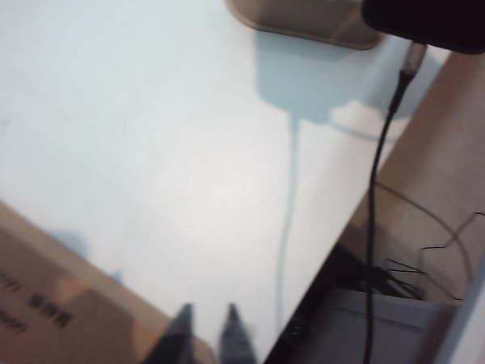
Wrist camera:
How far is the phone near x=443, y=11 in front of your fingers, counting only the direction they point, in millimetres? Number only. 164
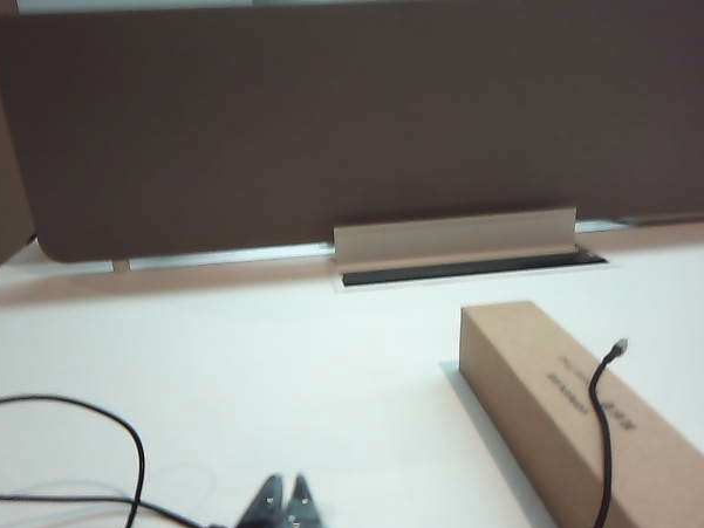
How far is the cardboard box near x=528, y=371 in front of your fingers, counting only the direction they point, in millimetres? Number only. 235
